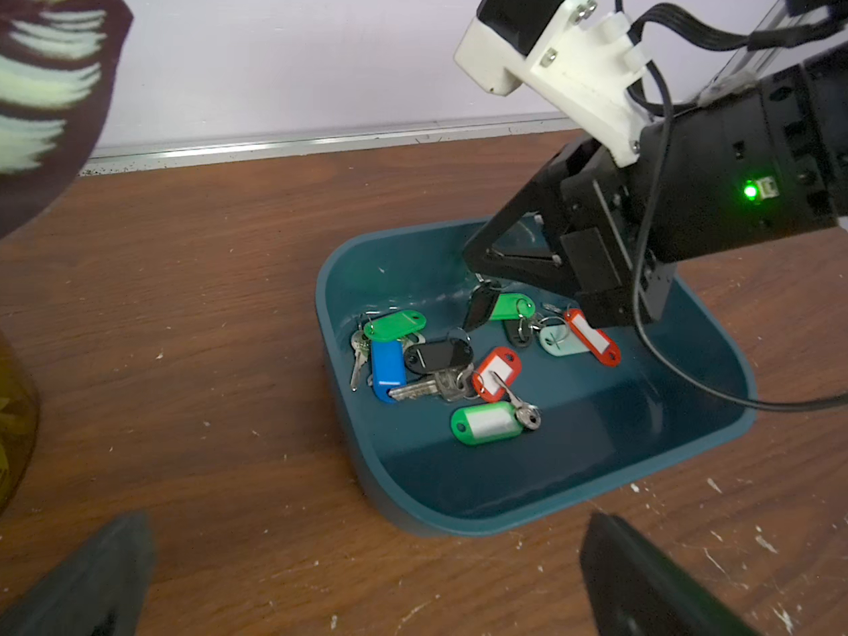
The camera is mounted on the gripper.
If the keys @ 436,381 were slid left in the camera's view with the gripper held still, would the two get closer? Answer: yes
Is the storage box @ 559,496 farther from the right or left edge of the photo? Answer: left
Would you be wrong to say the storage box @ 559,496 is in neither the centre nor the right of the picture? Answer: yes
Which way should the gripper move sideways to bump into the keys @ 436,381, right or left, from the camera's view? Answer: right
